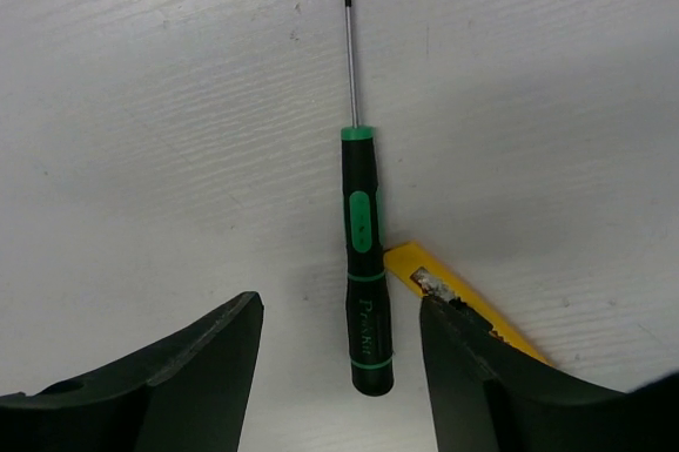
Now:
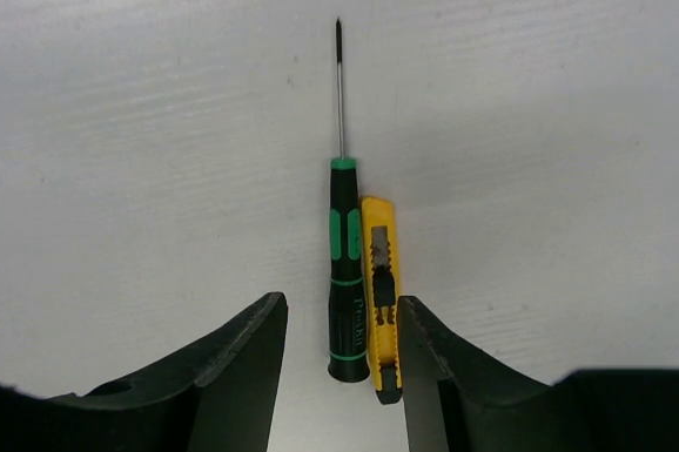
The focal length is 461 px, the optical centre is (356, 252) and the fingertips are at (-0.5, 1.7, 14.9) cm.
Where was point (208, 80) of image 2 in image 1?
[200, 45]
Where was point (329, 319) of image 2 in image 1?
[347, 321]
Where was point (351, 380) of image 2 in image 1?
[377, 392]
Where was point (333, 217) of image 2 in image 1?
[344, 201]
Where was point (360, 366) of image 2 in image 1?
[383, 376]
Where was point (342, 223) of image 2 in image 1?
[347, 208]
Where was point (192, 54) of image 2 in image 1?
[179, 16]
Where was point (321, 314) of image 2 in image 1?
[343, 314]
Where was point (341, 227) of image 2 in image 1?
[347, 212]
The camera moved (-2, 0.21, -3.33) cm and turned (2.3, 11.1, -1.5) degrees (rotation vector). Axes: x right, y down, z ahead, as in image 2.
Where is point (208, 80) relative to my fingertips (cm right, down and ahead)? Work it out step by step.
Match in image 1: (200, 45)
Lens distortion: small
Corrected for the turn = (200, 45) rotated by (-2.3, -11.1, 1.5) degrees = (102, 44)
Disparity in x = 102 - 208 = -106 px
Pixels from centre = 102 - 356 = -254 px
Depth = (focal length × move right - pixels from centre × move ahead) / disparity = (461 × (-2) - (-254) × (-3.33)) / (-106) = (-922 - 845.82) / (-106) = -1767.82 / (-106) = 16.7 cm
Right of the camera = (x - centre x) × depth / focal length = (208 - 356) × 16.7 / 461 = -5.4 cm
Down from the camera = (y - centre y) × depth / focal length = (80 - 252) × 16.7 / 461 = -6.2 cm
From the fingertips = (right, down, depth) - fingertips = (-5.4, -6.2, 16.7) - (-0.5, 1.7, 14.9) = (-4.9, -7.9, 1.8) cm
Between the fingers? no
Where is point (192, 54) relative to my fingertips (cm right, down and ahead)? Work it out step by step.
Match in image 1: (179, 16)
Lens distortion: small
Corrected for the turn = (179, 16) rotated by (-2.3, -11.1, 1.5) degrees = (79, 11)
Disparity in x = 79 - 192 = -113 px
Pixels from centre = 79 - 356 = -277 px
Depth = (focal length × move right - pixels from centre × move ahead) / disparity = (461 × (-2) - (-277) × (-3.33)) / (-113) = (-922 - 922.41) / (-113) = -1844.41 / (-113) = 16.3 cm
Right of the camera = (x - centre x) × depth / focal length = (192 - 356) × 16.3 / 461 = -5.8 cm
Down from the camera = (y - centre y) × depth / focal length = (54 - 252) × 16.3 / 461 = -7.0 cm
From the fingertips = (right, down, depth) - fingertips = (-5.8, -7.0, 16.3) - (-0.5, 1.7, 14.9) = (-5.3, -8.7, 1.4) cm
Between the fingers? no
